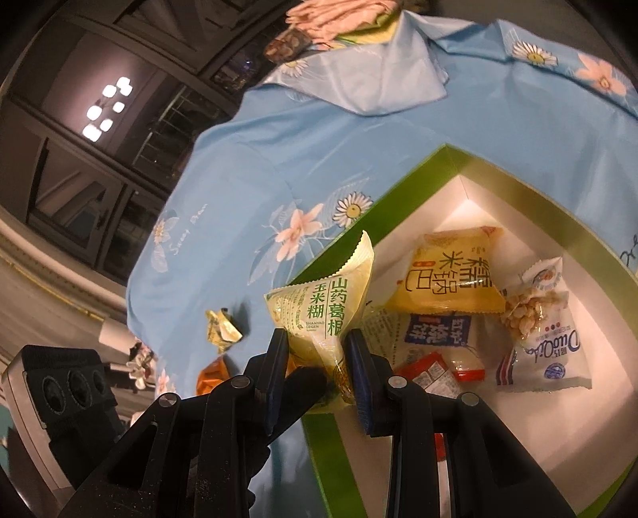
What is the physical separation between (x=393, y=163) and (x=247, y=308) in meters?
0.31

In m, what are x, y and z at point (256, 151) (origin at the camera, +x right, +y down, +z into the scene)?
(-0.136, -0.269, 0.489)

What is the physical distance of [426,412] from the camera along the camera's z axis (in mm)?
60

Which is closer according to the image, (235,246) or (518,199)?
(518,199)

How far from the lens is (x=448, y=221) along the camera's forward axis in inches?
8.01

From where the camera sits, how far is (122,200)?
3.049 ft

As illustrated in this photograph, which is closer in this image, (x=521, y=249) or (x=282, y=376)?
(x=282, y=376)

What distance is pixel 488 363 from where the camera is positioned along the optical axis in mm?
117

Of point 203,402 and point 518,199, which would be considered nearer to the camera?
point 203,402

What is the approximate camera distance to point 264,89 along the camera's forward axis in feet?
1.37

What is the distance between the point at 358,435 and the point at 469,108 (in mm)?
410

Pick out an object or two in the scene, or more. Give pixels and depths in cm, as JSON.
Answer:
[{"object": "green cardboard box", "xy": [514, 183], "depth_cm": 10.7}]

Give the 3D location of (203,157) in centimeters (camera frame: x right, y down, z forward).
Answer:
(-27.8, -28.2, 50.8)

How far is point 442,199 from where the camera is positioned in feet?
0.62

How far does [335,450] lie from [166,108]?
139.5 centimetres

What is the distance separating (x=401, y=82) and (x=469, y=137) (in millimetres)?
168

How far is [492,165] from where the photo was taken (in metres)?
0.12

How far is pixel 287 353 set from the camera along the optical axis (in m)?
0.10
